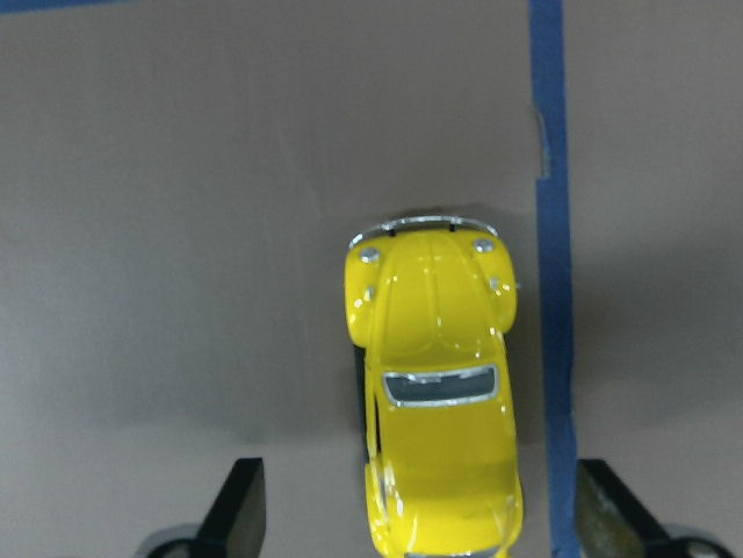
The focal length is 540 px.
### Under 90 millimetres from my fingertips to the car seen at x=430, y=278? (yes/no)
yes

